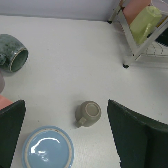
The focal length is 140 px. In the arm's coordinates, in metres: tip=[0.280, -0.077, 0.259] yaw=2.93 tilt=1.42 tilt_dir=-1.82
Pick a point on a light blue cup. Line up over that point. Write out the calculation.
Light blue cup: pixel (48, 147)
Where the gripper would land: (50, 132)
Gap right in the image ≈ -0.002 m
Gap up in the image ≈ -0.029 m
Image right, in the arm's axes = (cos(yaw), sin(yaw)) = (cos(2.93), sin(2.93)) = (-0.978, 0.210)
Image up, in the arm's axes = (-sin(yaw), cos(yaw)) = (-0.210, -0.978)
Move = gap right × image right + gap up × image up = -0.002 × (-0.978, 0.210) + (-0.029) × (-0.210, -0.978) = (0.008, 0.028) m
Target = tip + move = (0.280, -0.077) + (0.008, 0.028) = (0.288, -0.049) m
Length of the move = √(0.008² + 0.028²) = 0.029 m
Lined up before the move (within 0.02 m)? 0.029 ≥ 0.02, so no
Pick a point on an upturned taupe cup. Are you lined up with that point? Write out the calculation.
Upturned taupe cup: pixel (88, 112)
Where the gripper would land: (50, 132)
Gap right in the image ≈ 0.097 m
Gap up in the image ≈ 0.061 m
Image right, in the arm's axes = (cos(yaw), sin(yaw)) = (cos(2.93), sin(2.93)) = (-0.978, 0.210)
Image up, in the arm's axes = (-sin(yaw), cos(yaw)) = (-0.210, -0.978)
Move = gap right × image right + gap up × image up = 0.097 × (-0.978, 0.210) + 0.061 × (-0.210, -0.978) = (-0.108, -0.039) m
Target = tip + move = (0.280, -0.077) + (-0.108, -0.039) = (0.172, -0.116) m
Length of the move = √((-0.108)² + (-0.039)²) = 0.115 m
Lined up (within 0.02 m)? 0.115 ≥ 0.02, so no
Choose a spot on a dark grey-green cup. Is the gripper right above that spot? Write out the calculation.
Dark grey-green cup: pixel (7, 52)
Where the gripper would land: (50, 132)
Gap right in the image ≈ -0.124 m
Gap up in the image ≈ 0.186 m
Image right, in the arm's axes = (cos(yaw), sin(yaw)) = (cos(2.93), sin(2.93)) = (-0.978, 0.210)
Image up, in the arm's axes = (-sin(yaw), cos(yaw)) = (-0.210, -0.978)
Move = gap right × image right + gap up × image up = -0.124 × (-0.978, 0.210) + 0.186 × (-0.210, -0.978) = (0.082, -0.208) m
Target = tip + move = (0.280, -0.077) + (0.082, -0.208) = (0.362, -0.285) m
Length of the move = √(0.082² + (-0.208)²) = 0.224 m
Lined up (within 0.02 m)? 0.224 ≥ 0.02, so no
